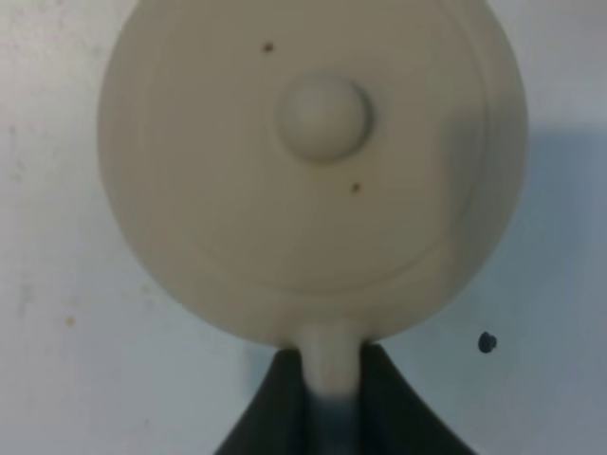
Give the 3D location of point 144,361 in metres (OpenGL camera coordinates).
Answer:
(-0.059, -0.049, -0.216)

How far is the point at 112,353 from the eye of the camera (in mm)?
214

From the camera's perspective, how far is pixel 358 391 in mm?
104

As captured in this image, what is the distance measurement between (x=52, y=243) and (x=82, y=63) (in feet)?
0.207

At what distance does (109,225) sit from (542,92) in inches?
6.50

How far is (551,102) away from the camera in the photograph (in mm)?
214

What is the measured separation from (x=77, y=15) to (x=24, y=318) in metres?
0.107

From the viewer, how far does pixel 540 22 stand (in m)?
0.208

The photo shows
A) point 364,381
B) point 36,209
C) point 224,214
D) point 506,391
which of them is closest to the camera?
point 364,381

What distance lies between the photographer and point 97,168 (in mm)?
199

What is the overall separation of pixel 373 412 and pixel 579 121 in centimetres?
16.9

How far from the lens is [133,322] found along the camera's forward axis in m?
0.212

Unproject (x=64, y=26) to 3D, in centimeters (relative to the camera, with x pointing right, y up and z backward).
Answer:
(-7.8, 6.7, -19.1)

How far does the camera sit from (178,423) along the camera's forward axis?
222 mm

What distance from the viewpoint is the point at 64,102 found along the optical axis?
0.640 ft

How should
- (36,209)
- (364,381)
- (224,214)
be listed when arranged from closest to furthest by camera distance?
(364,381) → (224,214) → (36,209)

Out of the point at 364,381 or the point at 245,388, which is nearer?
the point at 364,381

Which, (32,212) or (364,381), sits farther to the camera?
(32,212)

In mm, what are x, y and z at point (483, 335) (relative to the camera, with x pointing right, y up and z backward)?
(72, -42, -230)

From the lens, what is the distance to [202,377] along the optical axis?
8.64 inches

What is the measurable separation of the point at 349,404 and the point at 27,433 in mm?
166

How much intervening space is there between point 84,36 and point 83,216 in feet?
0.200
